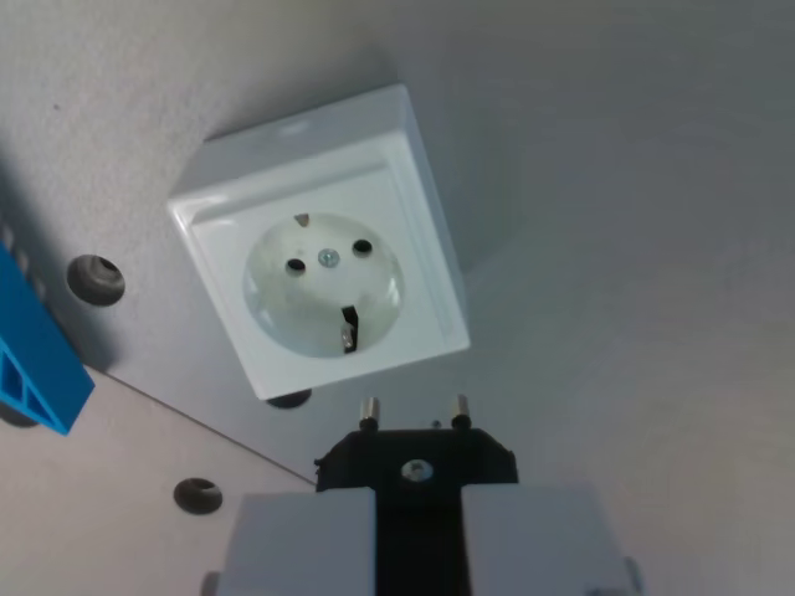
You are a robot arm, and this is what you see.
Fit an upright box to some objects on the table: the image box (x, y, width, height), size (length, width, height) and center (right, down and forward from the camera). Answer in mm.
white power socket: [169, 86, 301, 314], [59, 58, 50], [-17, -17, 207] mm

